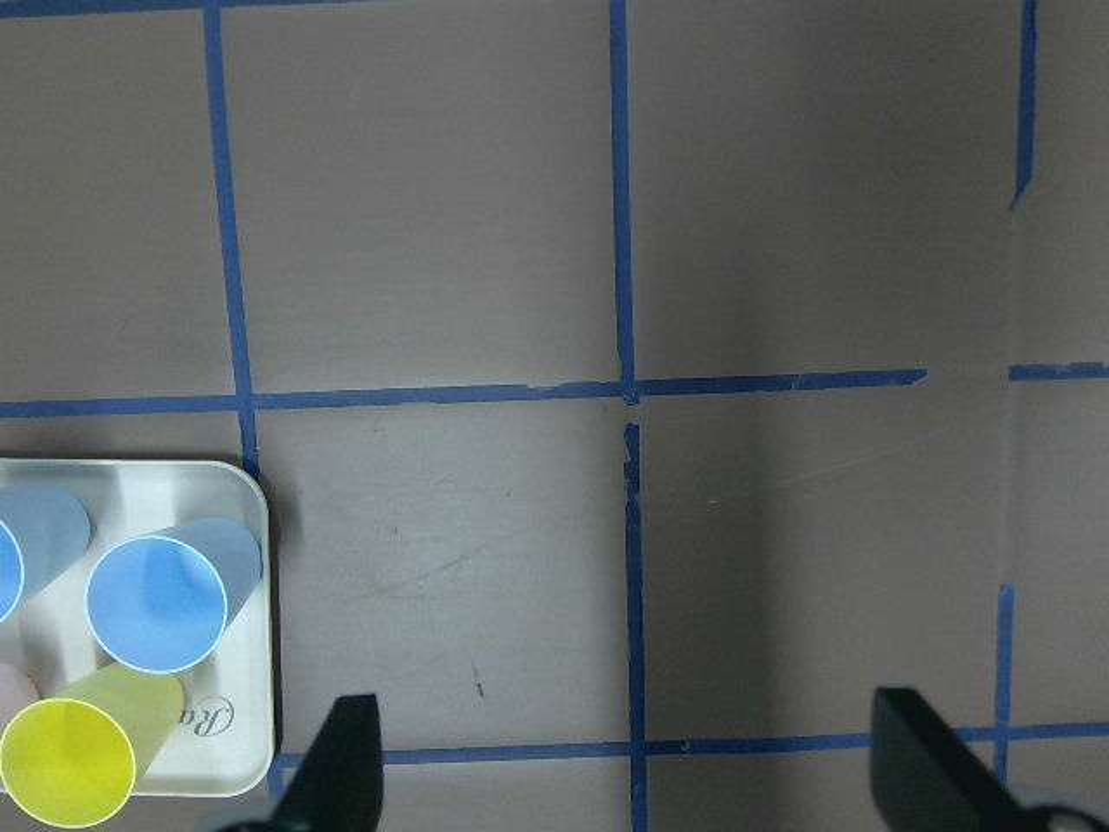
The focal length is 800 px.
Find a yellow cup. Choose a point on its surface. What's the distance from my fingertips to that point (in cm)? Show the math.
Where the fingertips would meet: pixel (621, 707), depth ~ 16.0 cm
Yellow cup: pixel (78, 746), depth ~ 48.5 cm
Forward = object depth - fingertip depth = 48.5 - 16.0 = 32.5 cm
Right of the fingertips ~ -30.3 cm
Down from the fingertips ~ 14.1 cm
Straight-line distance = sqrt(forward**2 + right**2 + down**2) = sqrt(32.5**2 + (-30.3)**2 + 14.1**2) = 46.6 cm
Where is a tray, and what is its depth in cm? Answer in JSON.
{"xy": [217, 753], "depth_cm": 52.5}
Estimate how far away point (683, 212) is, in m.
0.485
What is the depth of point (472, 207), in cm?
48.4
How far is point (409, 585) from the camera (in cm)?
51.4
